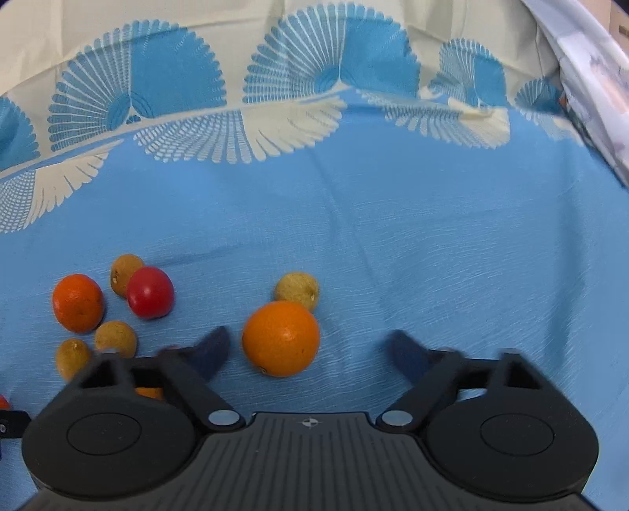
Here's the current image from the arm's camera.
Prompt: Compared with the brownish-yellow fruit at (116, 336), which side edge of the frame is the round orange fruit at (280, 334) closer to, right or left?
Response: right

Prompt: Moving rightward in the image from the round orange fruit at (280, 334), is the gripper heading away from or toward the brownish-yellow fruit at (116, 336)?
Response: away from

Prompt: Which arrow key, right or left, moves a cursor on this image from the cherry tomato at (149, 290) toward the small yellow-brown fruit at (298, 286)?
Response: right

Prompt: Which side of the small yellow-brown fruit at (298, 286) would I tap, left or right as seen in the image, to move it farther from the cherry tomato at (149, 290)?
Response: left

